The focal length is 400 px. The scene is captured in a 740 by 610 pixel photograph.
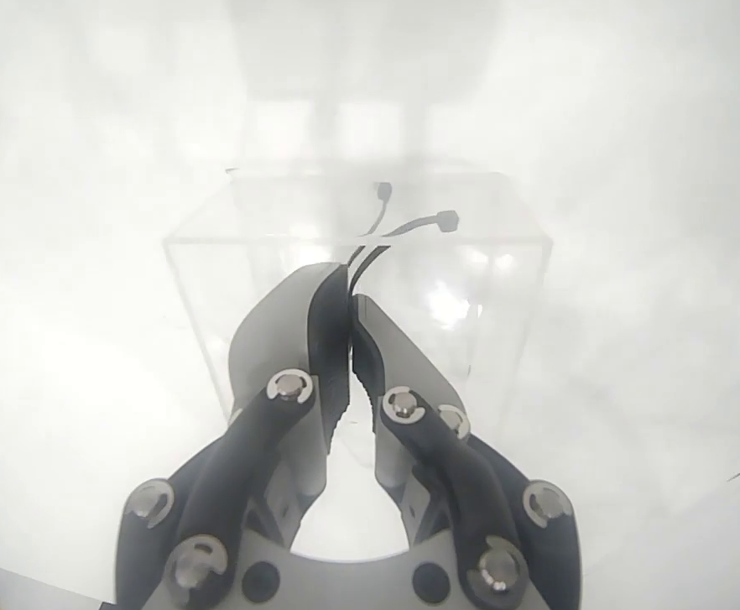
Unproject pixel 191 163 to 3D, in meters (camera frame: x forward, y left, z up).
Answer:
(0.128, 0.058, 0.047)

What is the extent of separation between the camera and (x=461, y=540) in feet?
0.216

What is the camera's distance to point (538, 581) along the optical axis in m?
0.065

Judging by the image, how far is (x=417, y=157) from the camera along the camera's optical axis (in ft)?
0.407

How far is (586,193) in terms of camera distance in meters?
0.128

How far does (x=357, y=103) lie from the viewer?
4.57 inches

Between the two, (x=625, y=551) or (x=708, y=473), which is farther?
(x=625, y=551)

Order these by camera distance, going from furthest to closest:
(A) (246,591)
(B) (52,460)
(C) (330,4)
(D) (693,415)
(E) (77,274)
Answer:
(B) (52,460)
(D) (693,415)
(E) (77,274)
(C) (330,4)
(A) (246,591)

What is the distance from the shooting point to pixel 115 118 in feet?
0.397

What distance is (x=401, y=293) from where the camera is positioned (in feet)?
0.502

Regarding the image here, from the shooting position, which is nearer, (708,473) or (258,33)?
(258,33)

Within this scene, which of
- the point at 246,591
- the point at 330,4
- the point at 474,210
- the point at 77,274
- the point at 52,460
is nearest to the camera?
the point at 246,591

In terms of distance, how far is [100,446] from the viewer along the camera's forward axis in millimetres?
227

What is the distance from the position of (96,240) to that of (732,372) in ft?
0.857

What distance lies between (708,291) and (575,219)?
0.200 ft

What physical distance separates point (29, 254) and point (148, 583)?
0.496ft

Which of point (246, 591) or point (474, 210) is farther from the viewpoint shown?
point (474, 210)

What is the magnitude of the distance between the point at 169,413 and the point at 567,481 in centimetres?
21.3

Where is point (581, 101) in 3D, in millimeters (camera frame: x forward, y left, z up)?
(113, -59, 57)

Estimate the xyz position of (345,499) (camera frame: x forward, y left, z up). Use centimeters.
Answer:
(24.0, 1.5, -11.7)

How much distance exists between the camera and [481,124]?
0.118 m

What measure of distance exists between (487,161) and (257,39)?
7.5 cm

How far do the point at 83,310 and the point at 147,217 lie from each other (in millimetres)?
62
